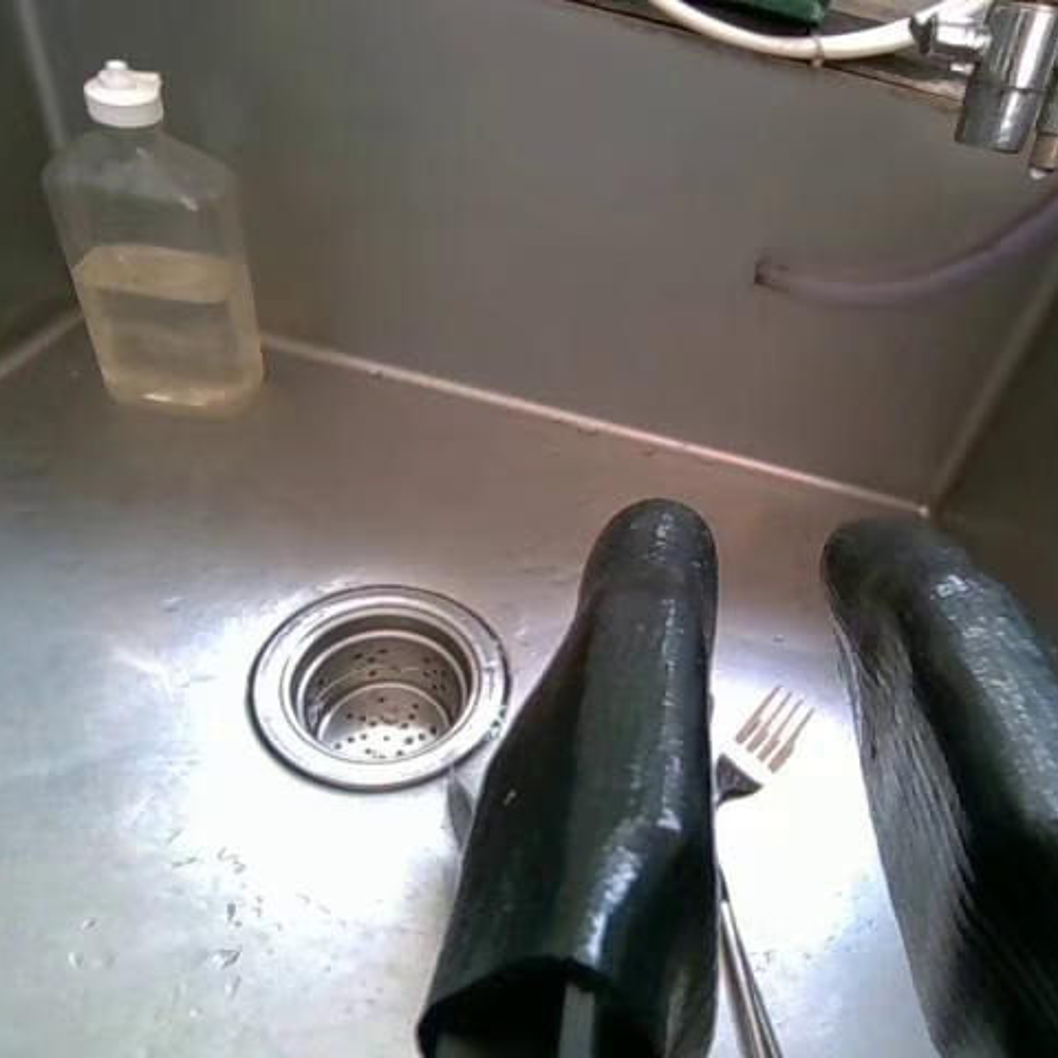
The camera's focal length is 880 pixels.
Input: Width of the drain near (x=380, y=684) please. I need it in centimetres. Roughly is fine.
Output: It's about 10 centimetres across.
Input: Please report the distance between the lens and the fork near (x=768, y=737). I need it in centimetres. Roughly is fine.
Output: Close to 39 centimetres.
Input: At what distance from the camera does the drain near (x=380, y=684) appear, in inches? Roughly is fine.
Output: About 15 inches from the camera.
